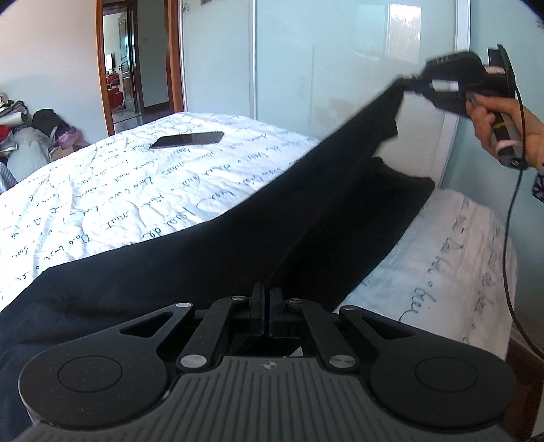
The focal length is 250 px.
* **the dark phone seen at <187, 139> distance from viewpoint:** 20 inches
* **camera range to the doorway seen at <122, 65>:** 121 inches
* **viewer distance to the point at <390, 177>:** 14 inches
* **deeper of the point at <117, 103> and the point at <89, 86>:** the point at <117, 103>
